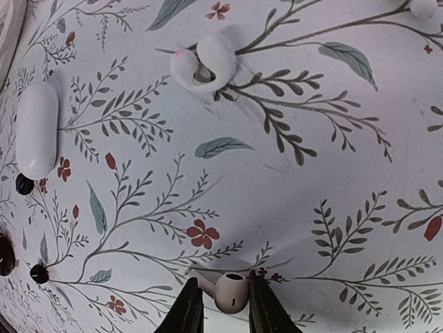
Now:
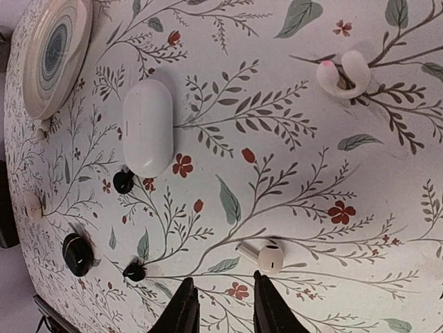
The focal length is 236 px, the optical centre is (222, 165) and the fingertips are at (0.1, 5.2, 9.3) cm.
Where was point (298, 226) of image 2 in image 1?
[158, 244]
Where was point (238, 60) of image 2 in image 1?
[111, 58]
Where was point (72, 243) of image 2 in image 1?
out of view
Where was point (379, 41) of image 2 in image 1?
[261, 21]
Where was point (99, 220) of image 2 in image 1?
[15, 220]
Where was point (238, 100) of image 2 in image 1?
[105, 101]
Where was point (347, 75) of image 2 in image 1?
[205, 65]
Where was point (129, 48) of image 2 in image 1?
[40, 50]
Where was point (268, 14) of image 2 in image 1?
[146, 6]
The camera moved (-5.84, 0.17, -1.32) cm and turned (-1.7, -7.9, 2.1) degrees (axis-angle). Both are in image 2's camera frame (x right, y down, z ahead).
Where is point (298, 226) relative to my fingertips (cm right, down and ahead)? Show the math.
In image 1: (158, 244)
Lens distortion: too large to triangulate
Depth ~ 12.7 cm
Right of the camera ~ 4.3 cm
Down from the camera ~ 3.5 cm
Offset = (right, down, depth) - fingertips = (4.3, 3.5, 12.7) - (0.1, 5.2, 9.3) = (4.2, -1.7, 3.4) cm
Would the fingertips close on that exact spot? no
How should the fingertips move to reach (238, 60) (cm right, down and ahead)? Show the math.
In image 1: (111, 58)
Lens distortion: too large to triangulate
Depth ~ 13.4 cm
Right of the camera ~ 1.0 cm
Down from the camera ~ -6.4 cm
Offset = (right, down, depth) - fingertips = (1.0, -6.4, 13.4) - (0.1, 5.2, 9.3) = (0.9, -11.6, 4.1) cm
Would the fingertips close on that exact spot? no
